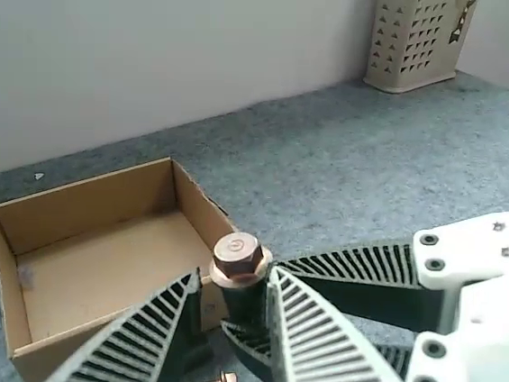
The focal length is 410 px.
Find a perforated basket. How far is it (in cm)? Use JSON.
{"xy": [419, 35], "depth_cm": 54.6}
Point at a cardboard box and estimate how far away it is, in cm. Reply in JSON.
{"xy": [85, 248], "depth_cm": 34.9}
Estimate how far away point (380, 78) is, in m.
0.603
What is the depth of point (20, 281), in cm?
31.8
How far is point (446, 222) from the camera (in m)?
0.371
